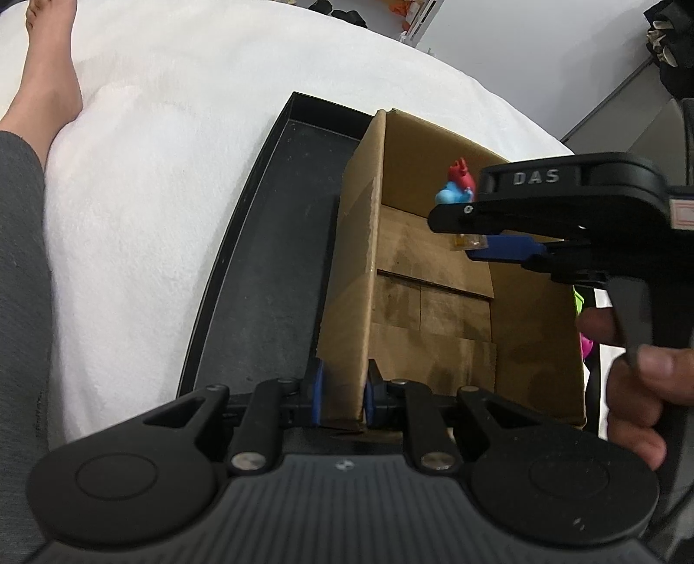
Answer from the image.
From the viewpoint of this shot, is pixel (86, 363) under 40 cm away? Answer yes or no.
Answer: Yes.
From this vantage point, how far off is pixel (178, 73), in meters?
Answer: 0.282
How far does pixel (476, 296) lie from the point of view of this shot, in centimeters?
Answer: 25.8
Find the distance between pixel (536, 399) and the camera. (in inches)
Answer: 7.4
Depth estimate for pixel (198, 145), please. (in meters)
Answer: 0.249
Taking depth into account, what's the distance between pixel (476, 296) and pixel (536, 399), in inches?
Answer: 4.0
